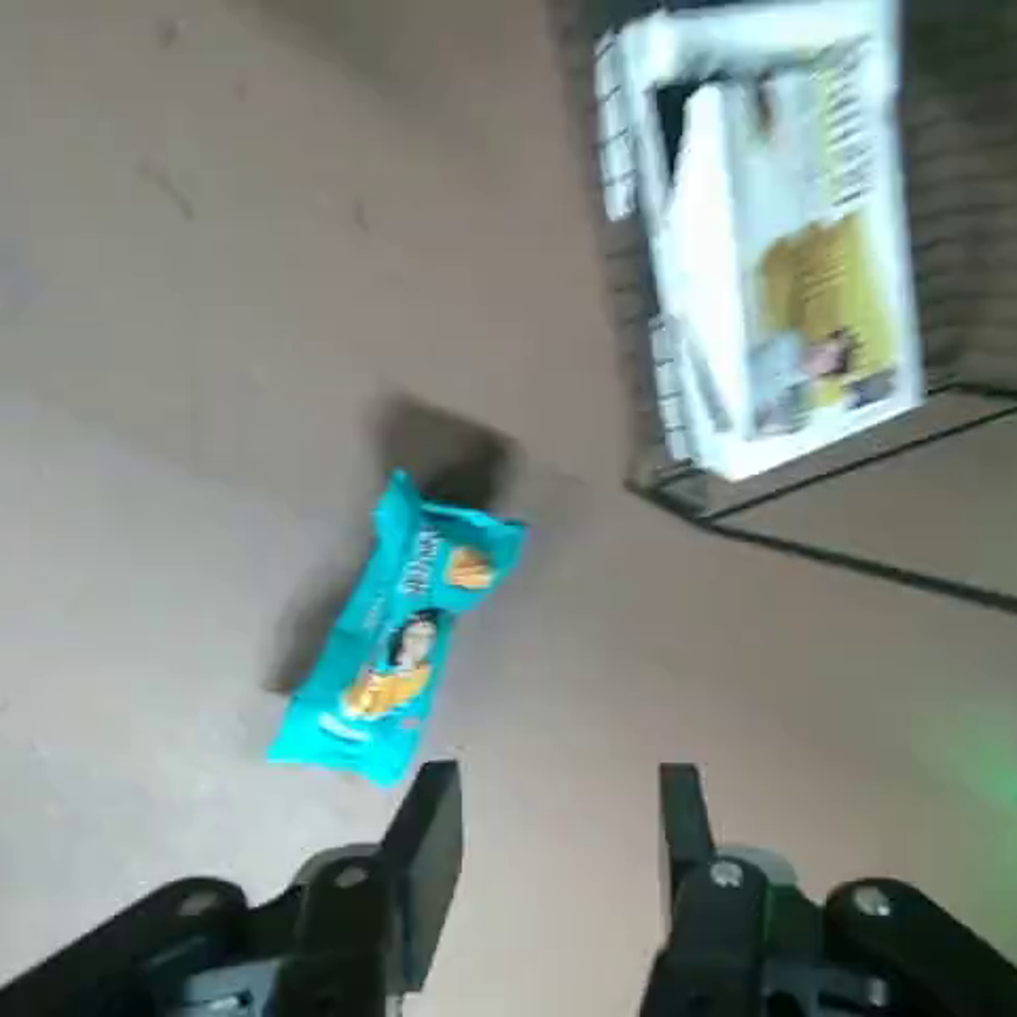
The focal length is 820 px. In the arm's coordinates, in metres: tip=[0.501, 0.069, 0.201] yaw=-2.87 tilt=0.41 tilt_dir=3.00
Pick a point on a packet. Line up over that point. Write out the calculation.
Packet: pixel (397, 634)
Spot straight below the gripper: (431, 565)
Gap right in the image ≈ -0.014 m
Gap up in the image ≈ -0.023 m
Image right, in the arm's axes = (cos(yaw), sin(yaw)) = (cos(-2.87), sin(-2.87)) = (-0.963, -0.268)
Image up, in the arm's axes = (-sin(yaw), cos(yaw)) = (0.268, -0.963)
Move = gap right × image right + gap up × image up = -0.014 × (-0.963, -0.268) + (-0.023) × (0.268, -0.963) = (0.007, 0.026) m
New position = tip + move = (0.501, 0.069) + (0.007, 0.026) = (0.508, 0.095) m
Distance to move = √(0.007² + 0.026²) = 0.027 m
Lined up to begin with (within 0.02 m)? 0.027 ≥ 0.02, so no
